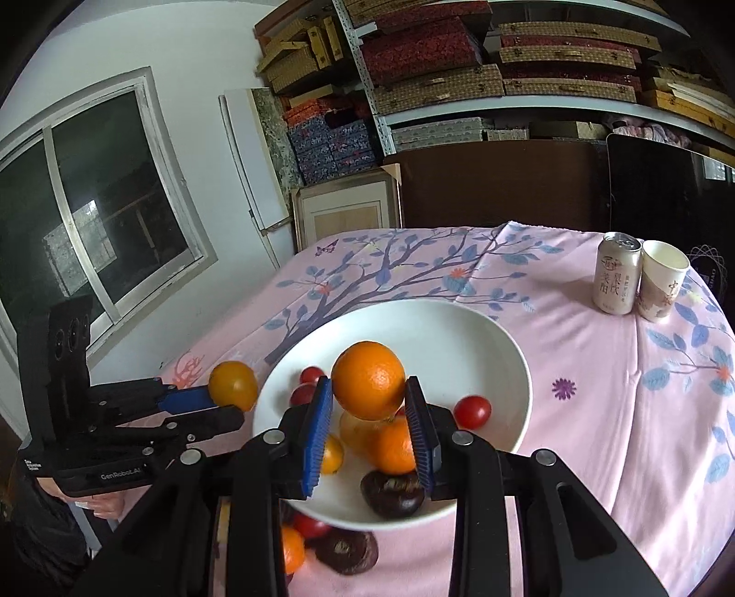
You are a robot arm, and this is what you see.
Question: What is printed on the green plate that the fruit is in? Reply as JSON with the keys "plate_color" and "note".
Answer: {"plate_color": "white", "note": "The plate is white, not green, and no print is visible on it."}

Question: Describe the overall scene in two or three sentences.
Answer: Black grippers with blue finger pads are working at a table covered with a patterned cloth, and the nearest one holds a round orange fruit above a white dish of mixed produce. A can and a cup stand towards the back right of the table. Behind it are shelves stacked with patterned boxes, and there is a window in the white wall on the left.

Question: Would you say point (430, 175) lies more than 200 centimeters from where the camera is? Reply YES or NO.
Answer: NO

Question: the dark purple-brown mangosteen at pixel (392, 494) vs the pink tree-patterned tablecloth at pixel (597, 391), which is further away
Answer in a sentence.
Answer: Of the dark purple-brown mangosteen at pixel (392, 494) and the pink tree-patterned tablecloth at pixel (597, 391), the more distant from the viewpoint is the pink tree-patterned tablecloth.

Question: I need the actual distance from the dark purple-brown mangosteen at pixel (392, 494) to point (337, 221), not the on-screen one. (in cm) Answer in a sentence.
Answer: A string stretched from the dark purple-brown mangosteen at pixel (392, 494) to point (337, 221) would measure 132.1 centimeters.

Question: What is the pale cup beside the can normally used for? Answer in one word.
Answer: Drinking

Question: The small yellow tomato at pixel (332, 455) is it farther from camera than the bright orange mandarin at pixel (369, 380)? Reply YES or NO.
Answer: YES

